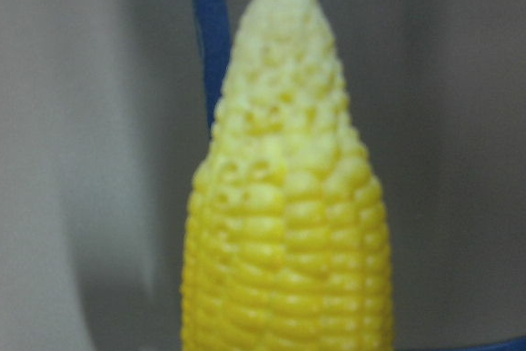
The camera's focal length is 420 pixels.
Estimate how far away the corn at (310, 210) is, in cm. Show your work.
Actual size ≈ 4.5 cm
Opposite edges: (188, 210), (385, 210)
Apparent size = 385 − 188 = 197 px
Depth = focal length × actual size ÷ apparent size = 420 × 4.5 ÷ 197 = 9.6 cm
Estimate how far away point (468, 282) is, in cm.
14.9
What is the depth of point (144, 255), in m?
0.146
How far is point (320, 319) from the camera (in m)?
0.089
